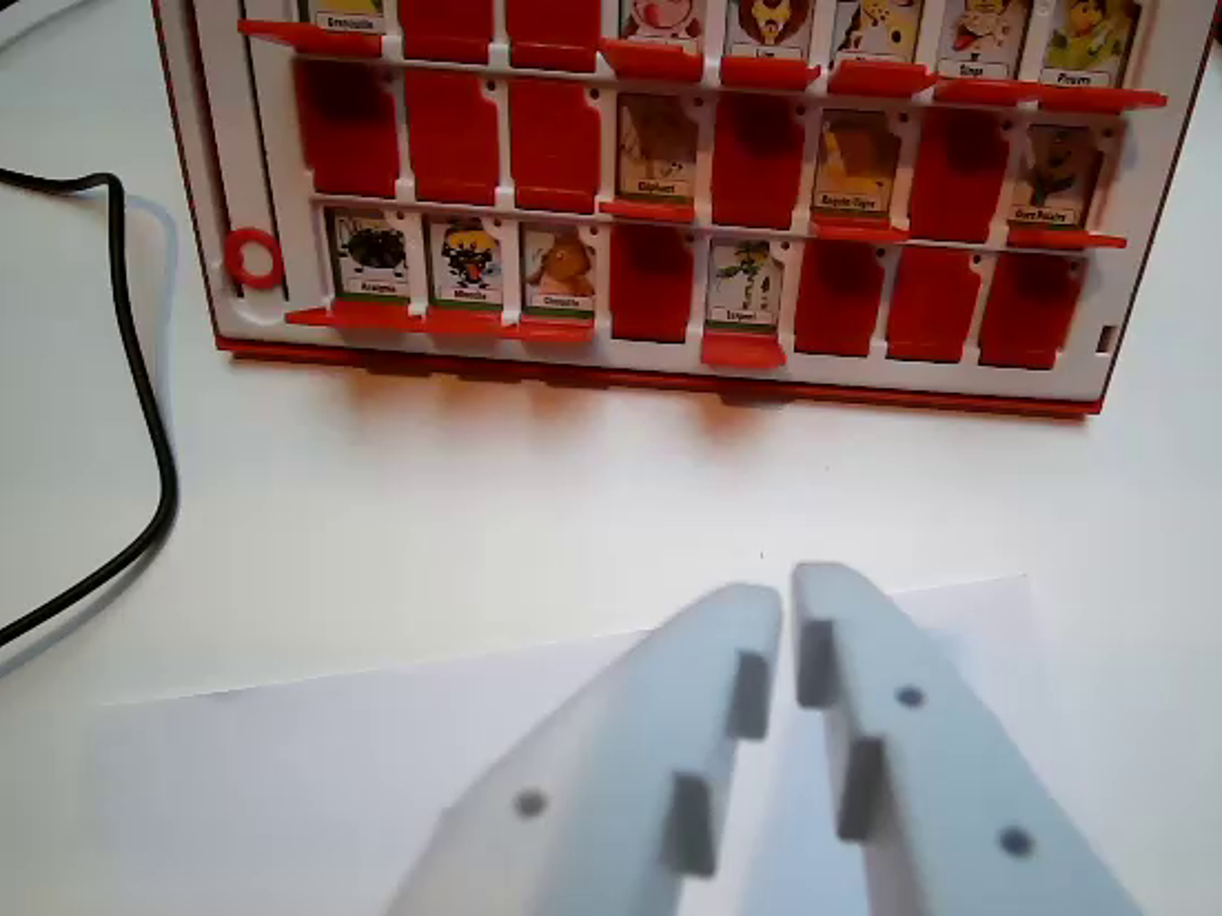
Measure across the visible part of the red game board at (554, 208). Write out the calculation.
True size ≈ 30.7 cm
Edges: (191, 208), (1163, 208)
Size in pixels = 1163 − 191 = 972 px
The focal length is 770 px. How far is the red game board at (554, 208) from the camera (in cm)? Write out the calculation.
Depth = focal length × true size / size in pixels = 770 × 30.7 / 972 = 24.3 cm
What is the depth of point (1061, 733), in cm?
24.0
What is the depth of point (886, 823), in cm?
6.9
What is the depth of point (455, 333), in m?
0.253
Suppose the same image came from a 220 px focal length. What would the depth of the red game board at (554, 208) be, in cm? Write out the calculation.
Depth = focal length × true size / size in pixels = 220 × 30.7 / 972 = 6.9 cm
